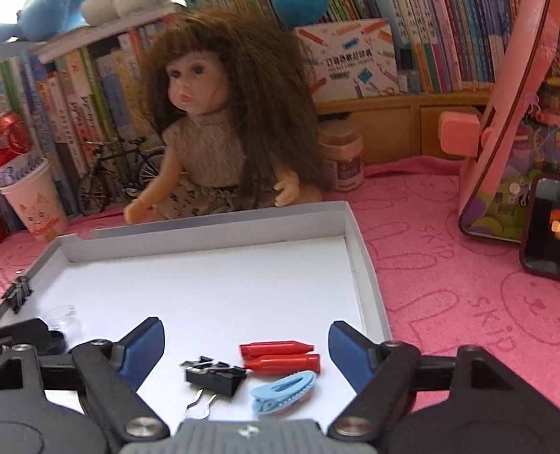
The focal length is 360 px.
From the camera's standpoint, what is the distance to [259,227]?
319mm

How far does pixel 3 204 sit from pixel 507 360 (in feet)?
2.116

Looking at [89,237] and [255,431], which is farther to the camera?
[89,237]

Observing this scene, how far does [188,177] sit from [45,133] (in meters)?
0.247

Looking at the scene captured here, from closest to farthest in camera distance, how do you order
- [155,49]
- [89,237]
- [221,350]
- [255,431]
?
[255,431], [221,350], [155,49], [89,237]

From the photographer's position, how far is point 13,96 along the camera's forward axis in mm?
380

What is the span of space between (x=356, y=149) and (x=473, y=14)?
0.285 m

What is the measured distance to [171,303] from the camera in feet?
0.889

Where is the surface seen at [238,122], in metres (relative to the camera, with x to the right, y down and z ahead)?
(-0.039, -0.101, 0.333)

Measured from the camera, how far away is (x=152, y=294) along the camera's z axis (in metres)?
0.283

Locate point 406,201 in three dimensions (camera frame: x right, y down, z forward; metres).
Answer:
(0.136, -0.028, 0.367)

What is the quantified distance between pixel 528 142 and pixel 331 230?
0.628 ft

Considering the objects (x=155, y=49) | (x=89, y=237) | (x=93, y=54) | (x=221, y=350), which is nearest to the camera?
(x=221, y=350)

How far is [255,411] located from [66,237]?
280 millimetres

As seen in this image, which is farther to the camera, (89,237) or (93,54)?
(93,54)

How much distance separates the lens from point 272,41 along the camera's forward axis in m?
0.307

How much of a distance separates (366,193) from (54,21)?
496 mm

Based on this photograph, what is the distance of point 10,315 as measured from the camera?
0.804 ft

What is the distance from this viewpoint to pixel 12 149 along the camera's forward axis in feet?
1.118

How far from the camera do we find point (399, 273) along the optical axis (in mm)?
270

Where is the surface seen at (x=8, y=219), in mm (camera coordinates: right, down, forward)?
(-432, -15, 453)

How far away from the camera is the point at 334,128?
388mm

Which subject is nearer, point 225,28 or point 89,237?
point 225,28
